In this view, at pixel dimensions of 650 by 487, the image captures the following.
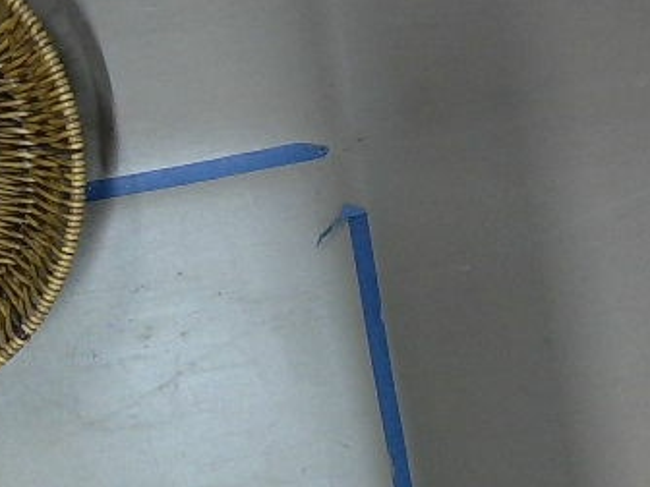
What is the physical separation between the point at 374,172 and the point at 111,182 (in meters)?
0.13

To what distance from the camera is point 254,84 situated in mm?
444

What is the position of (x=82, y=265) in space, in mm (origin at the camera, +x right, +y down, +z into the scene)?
(-125, 11, 462)

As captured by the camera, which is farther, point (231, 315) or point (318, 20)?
point (231, 315)

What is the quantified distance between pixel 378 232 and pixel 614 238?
4.69 inches

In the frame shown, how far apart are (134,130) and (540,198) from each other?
20.5cm

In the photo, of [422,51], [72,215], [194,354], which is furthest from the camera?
[194,354]

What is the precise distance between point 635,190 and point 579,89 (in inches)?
2.29

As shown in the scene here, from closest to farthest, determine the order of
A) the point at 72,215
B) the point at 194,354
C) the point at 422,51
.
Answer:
the point at 72,215 < the point at 422,51 < the point at 194,354

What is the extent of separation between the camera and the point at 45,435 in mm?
479

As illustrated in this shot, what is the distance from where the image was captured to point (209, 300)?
466 mm

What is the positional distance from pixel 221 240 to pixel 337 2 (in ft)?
0.43

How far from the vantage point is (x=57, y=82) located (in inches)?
16.16

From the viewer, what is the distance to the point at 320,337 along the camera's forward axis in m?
0.47

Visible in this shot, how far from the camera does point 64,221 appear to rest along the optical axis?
1.391 feet

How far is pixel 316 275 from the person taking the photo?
463mm

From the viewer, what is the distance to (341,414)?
47.8cm

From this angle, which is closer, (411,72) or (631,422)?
(411,72)

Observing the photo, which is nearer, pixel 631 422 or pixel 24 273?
pixel 24 273

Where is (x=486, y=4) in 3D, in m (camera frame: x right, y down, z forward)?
(0.077, -0.114, 0.438)

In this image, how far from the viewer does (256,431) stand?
0.48m

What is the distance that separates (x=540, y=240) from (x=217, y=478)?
0.21 m

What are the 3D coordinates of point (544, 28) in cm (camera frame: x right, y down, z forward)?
(10.5, -10.3, 44.0)
